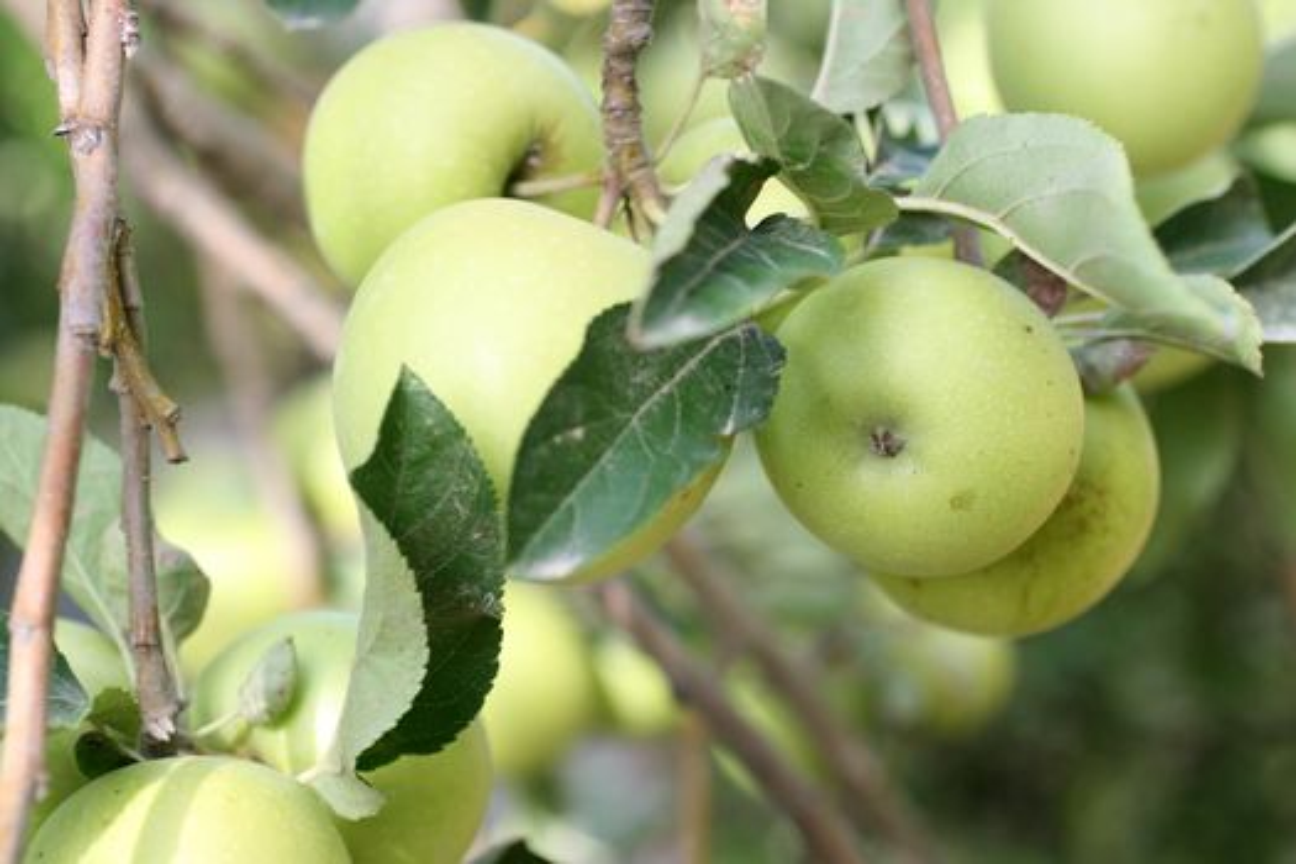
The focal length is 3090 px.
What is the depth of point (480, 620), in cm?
58.7
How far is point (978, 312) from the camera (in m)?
0.584
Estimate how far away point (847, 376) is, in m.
0.588
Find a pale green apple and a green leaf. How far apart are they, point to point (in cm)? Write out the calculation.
Pale green apple: pixel (487, 336), depth ≈ 56.0 cm
Green leaf: pixel (423, 586), depth ≈ 58.0 cm
Difference in the image plane ≈ 4.8 cm
Depth difference = 58.0 − 56.0 = 2.0 cm
Distance = √(difference in the image plane² + depth difference²) = √(4.8² + 2.0²) = 5.2 cm
